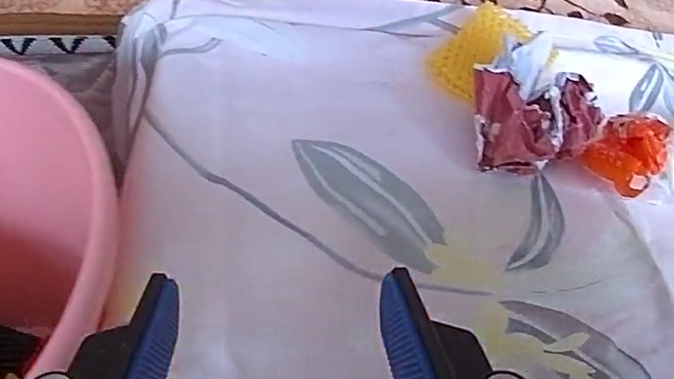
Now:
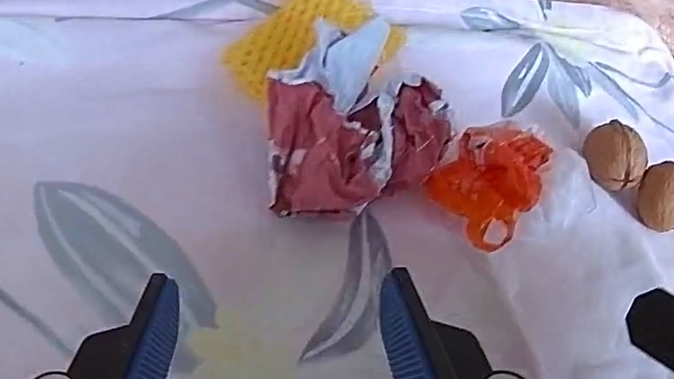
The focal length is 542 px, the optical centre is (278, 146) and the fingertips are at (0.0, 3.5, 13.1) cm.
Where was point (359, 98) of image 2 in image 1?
[532, 92]
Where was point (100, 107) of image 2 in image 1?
[335, 90]
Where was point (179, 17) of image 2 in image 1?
[385, 30]
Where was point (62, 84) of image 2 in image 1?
[301, 72]
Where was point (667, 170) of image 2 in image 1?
out of view
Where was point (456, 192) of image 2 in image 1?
[605, 160]
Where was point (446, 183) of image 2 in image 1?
[597, 154]
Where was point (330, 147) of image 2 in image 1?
[522, 117]
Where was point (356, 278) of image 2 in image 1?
[539, 218]
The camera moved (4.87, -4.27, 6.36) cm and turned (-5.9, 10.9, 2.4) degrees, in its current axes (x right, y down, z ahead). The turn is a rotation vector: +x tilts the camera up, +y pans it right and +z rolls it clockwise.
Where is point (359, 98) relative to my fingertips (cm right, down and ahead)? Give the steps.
Same point in image 1: (532, 92)
Lens distortion: too large to triangulate
Depth by eye ~ 20.7 cm
Right of the camera = (x - centre x) * depth / focal length = (359 - 278) * 20.7 / 542 = 3.1 cm
Down from the camera = (y - centre y) * depth / focal length = (98 - 146) * 20.7 / 542 = -1.8 cm
From the fingertips = (right, down, depth) - fingertips = (3.1, -1.8, 20.7) - (0.0, 3.5, 13.1) = (3.1, -5.3, 7.6) cm
Between the fingers? no
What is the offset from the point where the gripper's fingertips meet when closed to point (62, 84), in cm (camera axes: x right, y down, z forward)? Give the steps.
Same point in image 1: (301, 72)
Lens distortion: too large to triangulate
Depth by eye ~ 22.0 cm
Right of the camera ~ -9.3 cm
Down from the camera ~ -2.7 cm
From the fingertips = (right, down, depth) - fingertips = (-9.3, -2.7, 22.0) - (0.0, 3.5, 13.1) = (-9.3, -6.2, 8.9) cm
Between the fingers? no
